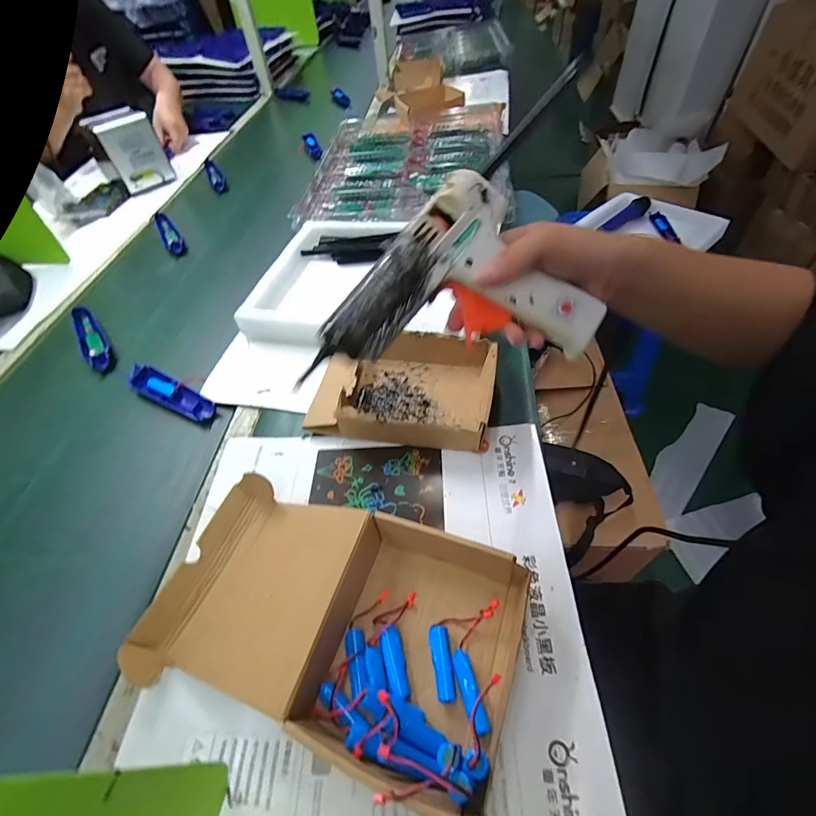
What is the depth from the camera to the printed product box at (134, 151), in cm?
98.7
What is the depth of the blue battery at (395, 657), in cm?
32.9
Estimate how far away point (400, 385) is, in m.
0.476
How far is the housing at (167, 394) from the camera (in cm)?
56.1
